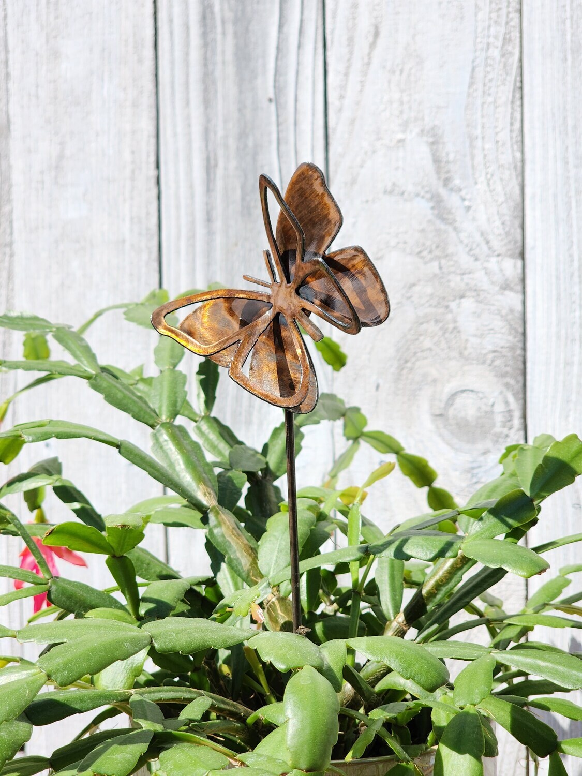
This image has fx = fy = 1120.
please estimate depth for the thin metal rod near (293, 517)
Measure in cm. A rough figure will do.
42 cm
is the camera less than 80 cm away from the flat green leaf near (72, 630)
yes
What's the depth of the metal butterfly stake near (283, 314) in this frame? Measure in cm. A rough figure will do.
42 cm
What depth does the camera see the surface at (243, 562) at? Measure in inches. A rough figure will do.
19 in
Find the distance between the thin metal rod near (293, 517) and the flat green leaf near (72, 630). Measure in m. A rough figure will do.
0.09 m
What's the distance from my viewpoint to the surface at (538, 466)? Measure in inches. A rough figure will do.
17 in
